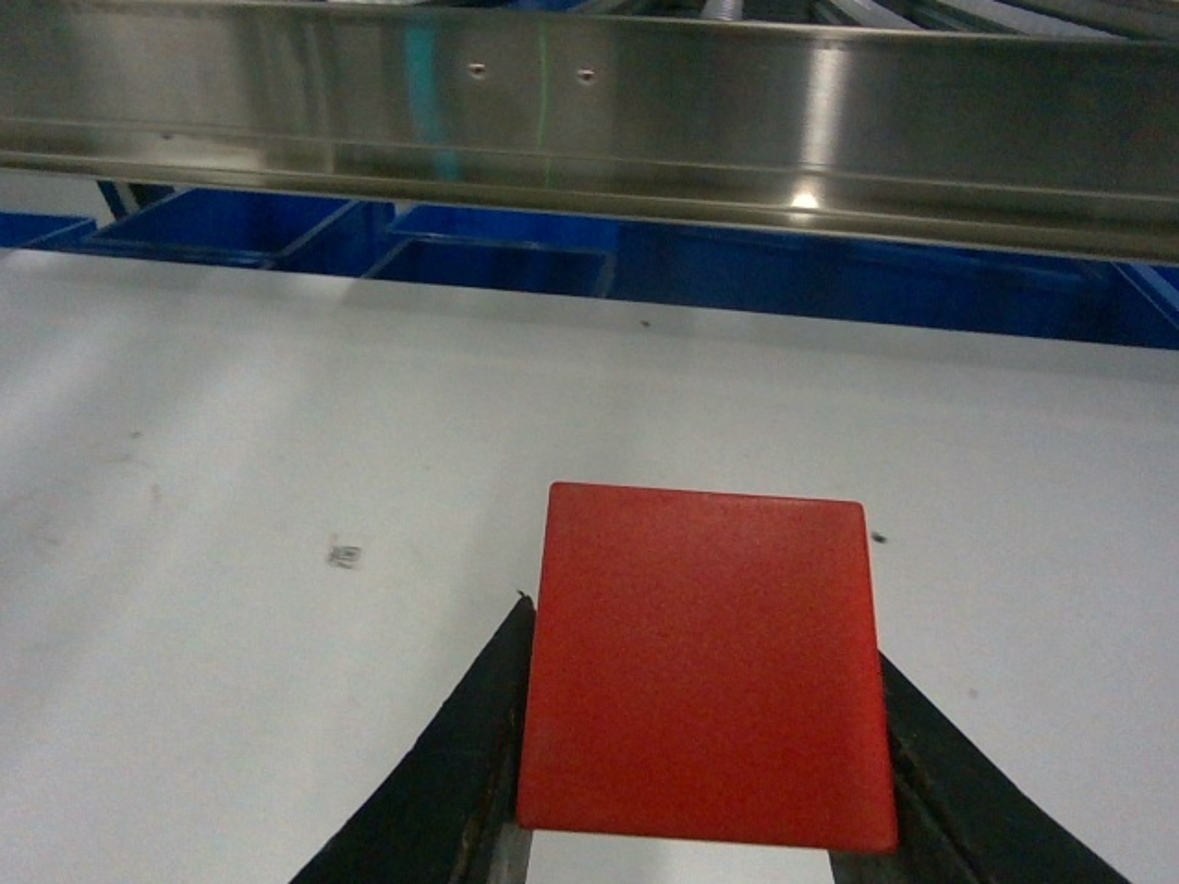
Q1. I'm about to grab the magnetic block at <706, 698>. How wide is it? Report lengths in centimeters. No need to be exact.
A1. approx. 4 centimeters

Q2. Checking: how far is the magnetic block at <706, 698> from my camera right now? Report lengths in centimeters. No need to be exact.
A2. approx. 7 centimeters

